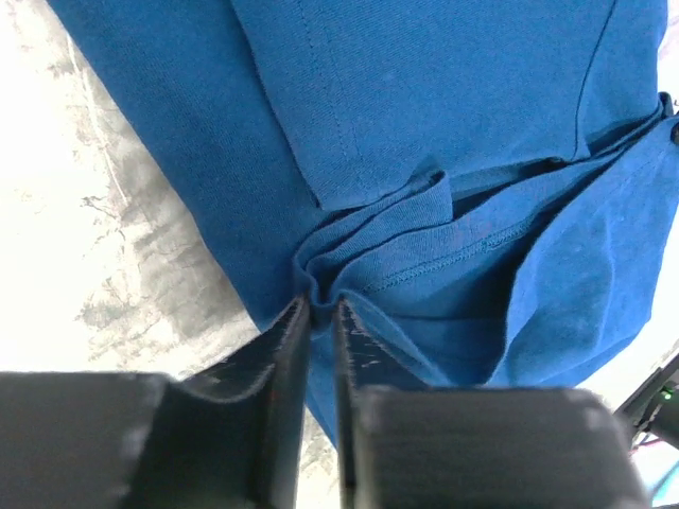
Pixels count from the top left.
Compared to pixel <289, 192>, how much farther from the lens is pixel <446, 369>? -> about 6.3 cm
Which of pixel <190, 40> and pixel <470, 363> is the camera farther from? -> pixel <470, 363>
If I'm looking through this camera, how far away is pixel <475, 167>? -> about 16.2 cm
